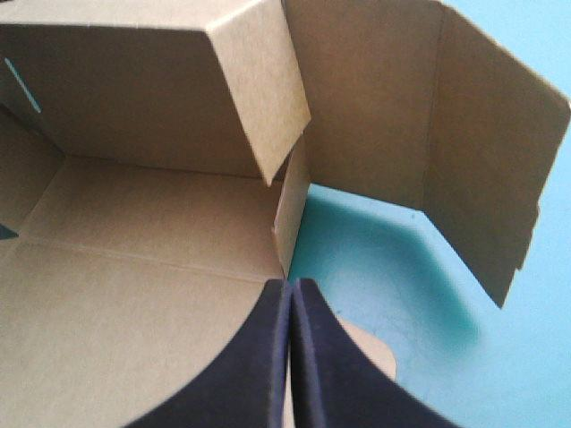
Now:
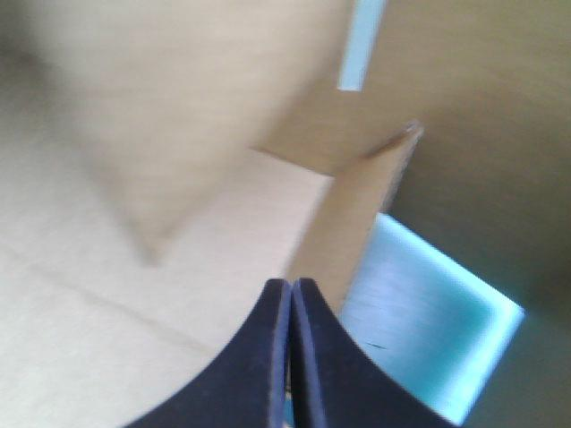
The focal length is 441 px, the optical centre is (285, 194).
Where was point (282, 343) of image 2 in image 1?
on the gripper
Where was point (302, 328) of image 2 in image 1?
on the gripper
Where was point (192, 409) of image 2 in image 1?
on the gripper
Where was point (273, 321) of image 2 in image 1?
on the gripper
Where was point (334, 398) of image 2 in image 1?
on the gripper
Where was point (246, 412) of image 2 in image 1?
on the gripper
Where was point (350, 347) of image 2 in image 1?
on the gripper
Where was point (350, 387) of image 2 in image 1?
on the gripper
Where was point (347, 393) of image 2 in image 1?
on the gripper
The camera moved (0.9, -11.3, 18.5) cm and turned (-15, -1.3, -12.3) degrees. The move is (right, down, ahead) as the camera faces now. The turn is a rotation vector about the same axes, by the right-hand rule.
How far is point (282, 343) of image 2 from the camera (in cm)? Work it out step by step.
Same point in image 1: it moves with the camera, so can't triangulate
Depth ≈ 8.6 cm
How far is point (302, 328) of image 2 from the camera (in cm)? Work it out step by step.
Same point in image 1: it moves with the camera, so can't triangulate
Depth ≈ 9.2 cm
